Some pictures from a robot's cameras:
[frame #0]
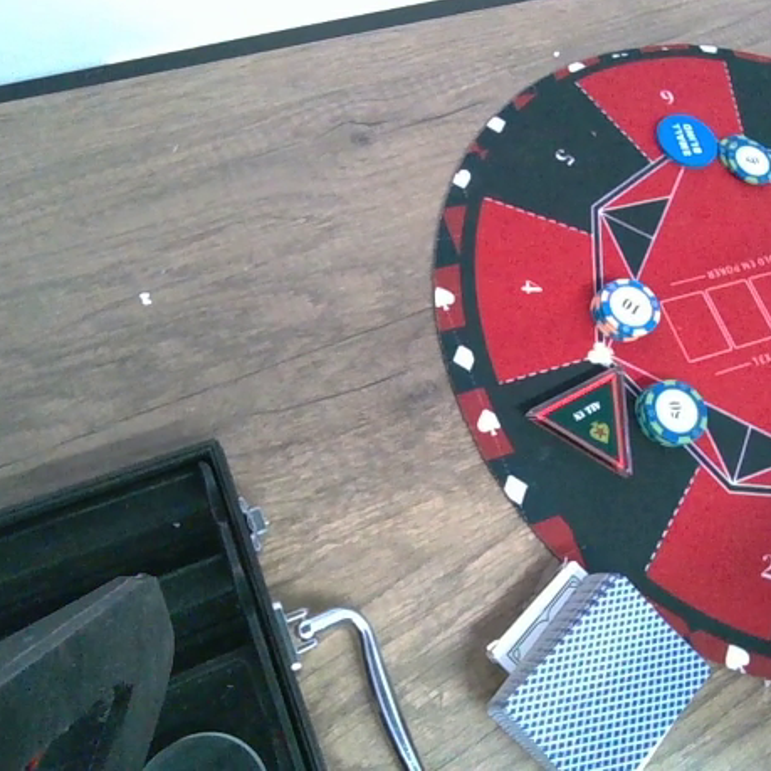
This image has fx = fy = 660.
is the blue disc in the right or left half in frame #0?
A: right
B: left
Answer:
A
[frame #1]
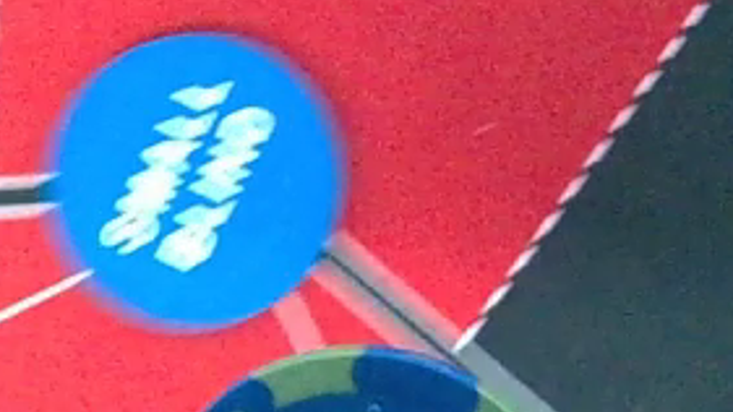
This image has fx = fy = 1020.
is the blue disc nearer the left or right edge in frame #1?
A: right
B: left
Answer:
B
